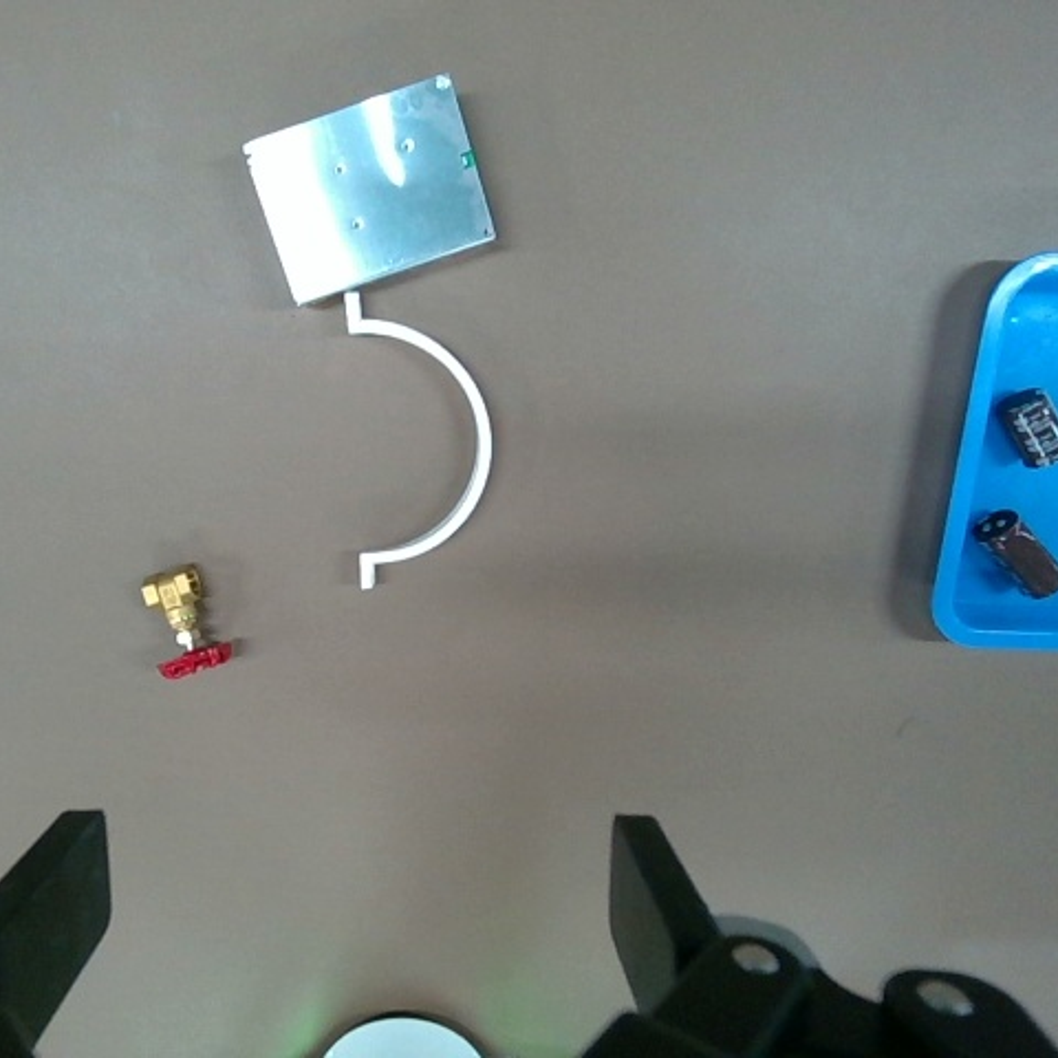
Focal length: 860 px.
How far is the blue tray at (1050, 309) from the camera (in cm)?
57.9
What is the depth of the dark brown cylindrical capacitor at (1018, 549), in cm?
57.9
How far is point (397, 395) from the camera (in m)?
0.58
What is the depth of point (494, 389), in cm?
58.0
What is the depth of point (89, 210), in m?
0.55
